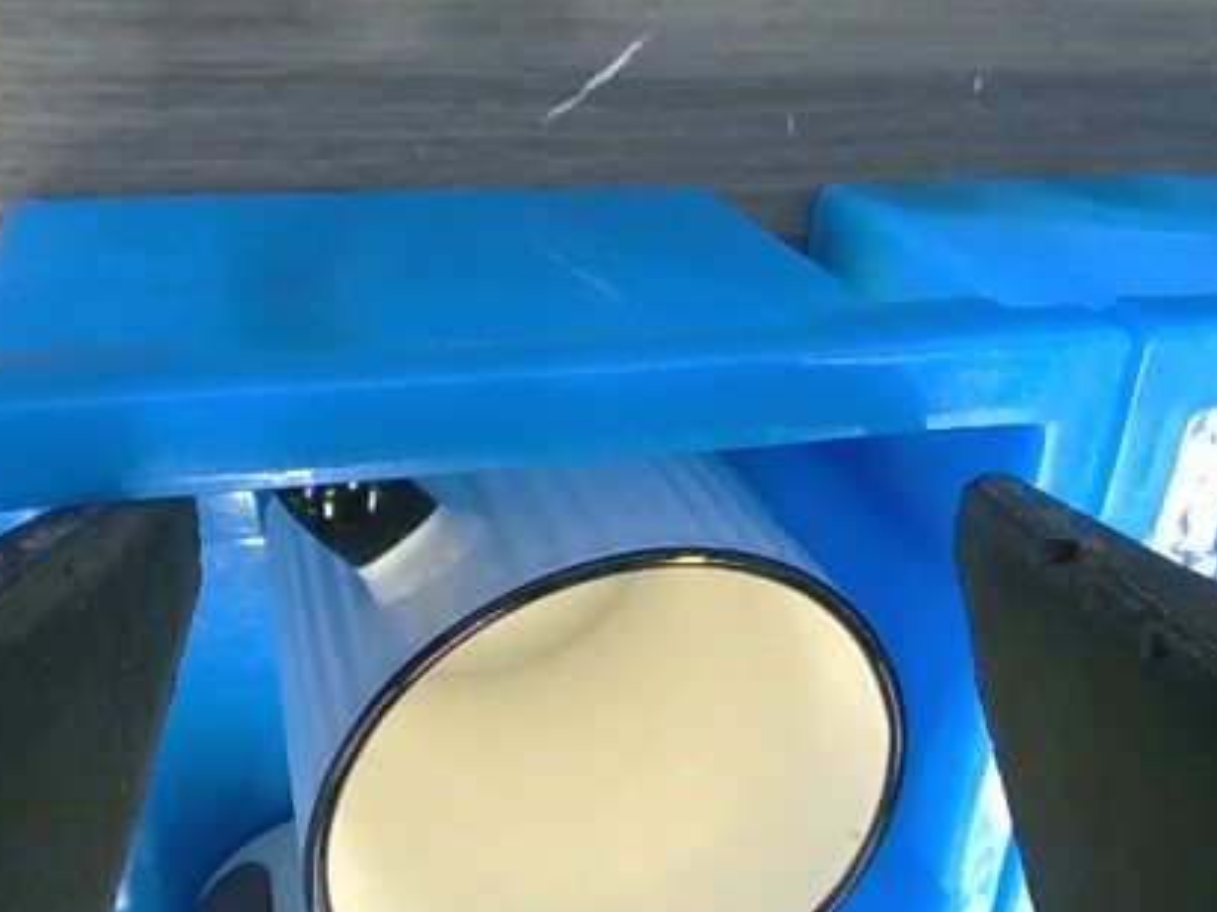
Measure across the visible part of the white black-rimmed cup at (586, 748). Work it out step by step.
Physical size ≈ 8.7 cm
Edge pixels: (292, 777), (902, 718)
Size in the image = √((902 − 292)² + (777 − 718)²) = 613 px
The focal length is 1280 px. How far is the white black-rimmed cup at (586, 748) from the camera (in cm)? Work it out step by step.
Distance = focal length × physical size ÷ size in the image = 1280 × 8.7 ÷ 613 = 18.2 cm
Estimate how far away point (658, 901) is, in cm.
19.2
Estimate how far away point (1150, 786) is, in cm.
9.6
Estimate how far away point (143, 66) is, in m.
0.217
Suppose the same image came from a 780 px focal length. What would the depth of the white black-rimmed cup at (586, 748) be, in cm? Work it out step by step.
Distance = focal length × physical size ÷ size in the image = 780 × 8.7 ÷ 613 = 11.1 cm
